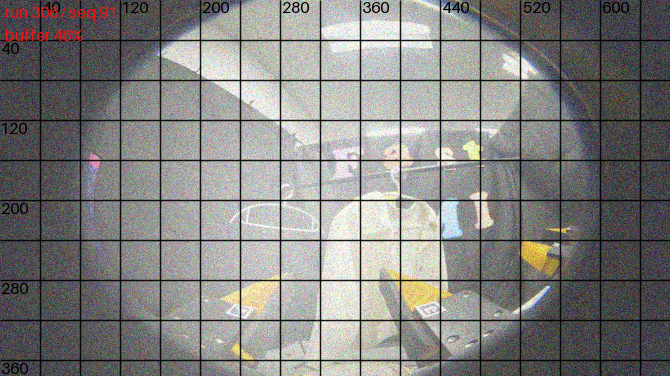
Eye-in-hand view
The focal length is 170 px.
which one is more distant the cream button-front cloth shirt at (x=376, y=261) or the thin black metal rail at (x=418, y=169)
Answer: The thin black metal rail.
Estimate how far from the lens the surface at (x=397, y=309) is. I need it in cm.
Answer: Roughly 8.2 cm.
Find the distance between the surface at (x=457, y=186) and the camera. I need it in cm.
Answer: Roughly 98.1 cm.
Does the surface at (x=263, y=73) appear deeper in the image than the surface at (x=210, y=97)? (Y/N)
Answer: Y.
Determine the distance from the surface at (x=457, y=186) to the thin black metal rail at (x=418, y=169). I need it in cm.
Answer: Roughly 76.1 cm.
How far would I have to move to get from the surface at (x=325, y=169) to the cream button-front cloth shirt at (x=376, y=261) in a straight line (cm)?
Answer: Roughly 124.8 cm.
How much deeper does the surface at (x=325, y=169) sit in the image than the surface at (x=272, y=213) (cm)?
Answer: Roughly 33.7 cm.
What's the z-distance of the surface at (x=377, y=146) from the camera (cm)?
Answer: Roughly 148.0 cm.
